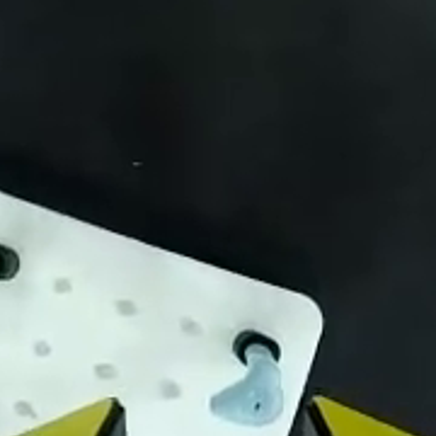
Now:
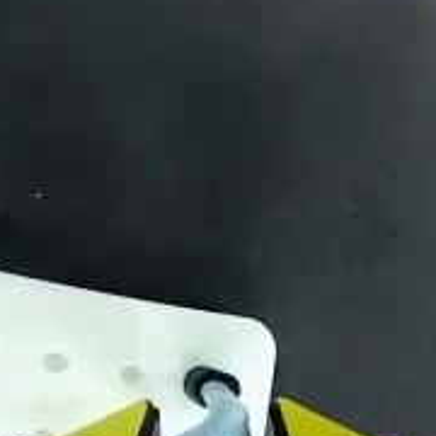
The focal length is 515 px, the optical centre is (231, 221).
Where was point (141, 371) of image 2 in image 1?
[200, 326]
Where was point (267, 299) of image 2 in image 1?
[324, 280]
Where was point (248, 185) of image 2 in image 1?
[323, 174]
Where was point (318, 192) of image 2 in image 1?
[389, 189]
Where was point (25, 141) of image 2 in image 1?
[126, 114]
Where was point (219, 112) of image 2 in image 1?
[304, 105]
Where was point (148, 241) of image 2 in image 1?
[225, 213]
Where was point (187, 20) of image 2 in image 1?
[284, 18]
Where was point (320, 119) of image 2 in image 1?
[401, 121]
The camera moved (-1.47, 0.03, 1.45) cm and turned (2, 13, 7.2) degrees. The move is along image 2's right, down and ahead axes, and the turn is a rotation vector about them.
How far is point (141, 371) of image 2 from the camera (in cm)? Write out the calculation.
Match in image 1: (200, 326)
Lens distortion: too large to triangulate
Depth by eye ≈ 12.4 cm
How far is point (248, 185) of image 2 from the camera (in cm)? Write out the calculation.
Match in image 1: (323, 174)
Lens distortion: small
Corrected for the turn = (323, 174) rotated by (-2, -13, -7.2) degrees = (200, 189)
Disparity in x = 200 - 248 = -48 px
Pixels from centre = 200 - 231 = -31 px
Depth = (focal length × move right - pixels from centre × move ahead) / disparity = (515 × (-1.47) - (-31) × 1.45) / (-48) = (-757.05 - (-44.95)) / (-48) = -712.1 / (-48) = 14.8 cm
